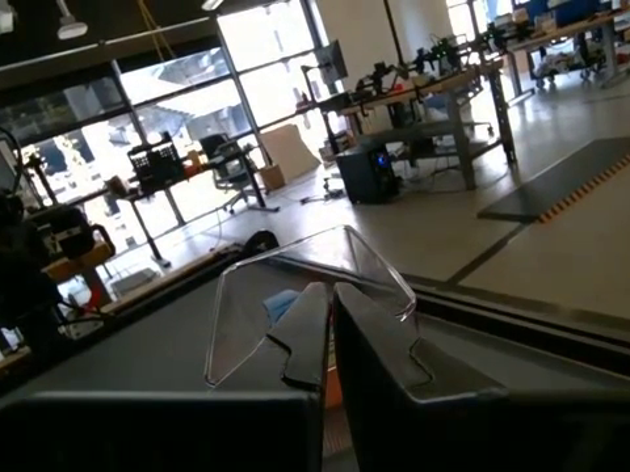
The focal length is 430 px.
**Question:** I need to know which of the point at (137, 185) and the point at (441, 32) is farther from the camera.
**Answer:** The point at (441, 32).

**Question:** Estimate depth: the point at (243, 192).
**Answer:** Around 4.33 meters.

**Question:** Identify the one closer to the camera: the point at (582, 270) or the point at (387, 116).
**Answer:** The point at (582, 270).

**Question:** Please report the distance between the lens and the point at (264, 142).
**Answer:** Around 4.40 meters.

**Question:** So how far away from us is the point at (613, 75) in this picture?
**Answer:** Around 4.25 meters.

